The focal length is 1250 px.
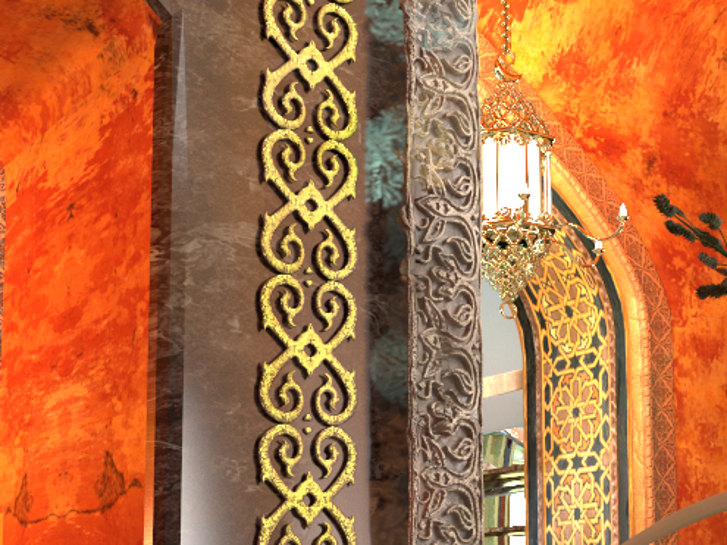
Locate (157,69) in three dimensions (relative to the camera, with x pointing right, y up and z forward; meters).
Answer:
(-0.45, 0.44, 3.00)

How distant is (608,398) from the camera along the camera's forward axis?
799 centimetres

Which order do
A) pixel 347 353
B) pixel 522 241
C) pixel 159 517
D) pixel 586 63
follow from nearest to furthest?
pixel 159 517 → pixel 347 353 → pixel 522 241 → pixel 586 63

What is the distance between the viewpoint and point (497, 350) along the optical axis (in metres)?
10.1

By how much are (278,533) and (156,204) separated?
30.4 inches

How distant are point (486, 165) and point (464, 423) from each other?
3353 mm

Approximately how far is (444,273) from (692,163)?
19.0 feet

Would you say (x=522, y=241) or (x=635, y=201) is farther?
(x=635, y=201)

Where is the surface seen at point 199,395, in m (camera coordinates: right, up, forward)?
(-0.35, -0.27, 2.83)

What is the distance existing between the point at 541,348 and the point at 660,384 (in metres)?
1.04

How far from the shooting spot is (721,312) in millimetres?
8370

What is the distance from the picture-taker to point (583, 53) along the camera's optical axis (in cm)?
791

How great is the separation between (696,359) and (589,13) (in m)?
2.33

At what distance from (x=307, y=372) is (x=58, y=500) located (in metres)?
0.74

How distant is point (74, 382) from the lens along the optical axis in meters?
3.23

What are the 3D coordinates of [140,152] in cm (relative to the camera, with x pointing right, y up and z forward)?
(-49, 26, 303)

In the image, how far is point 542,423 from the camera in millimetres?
8546

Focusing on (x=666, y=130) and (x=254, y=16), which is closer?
(x=254, y=16)

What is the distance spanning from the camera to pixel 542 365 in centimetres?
863

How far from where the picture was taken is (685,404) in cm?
801

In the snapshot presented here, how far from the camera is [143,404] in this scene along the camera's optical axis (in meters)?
2.84

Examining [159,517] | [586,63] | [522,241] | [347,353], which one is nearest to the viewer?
[159,517]

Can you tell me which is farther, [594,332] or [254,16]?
[594,332]
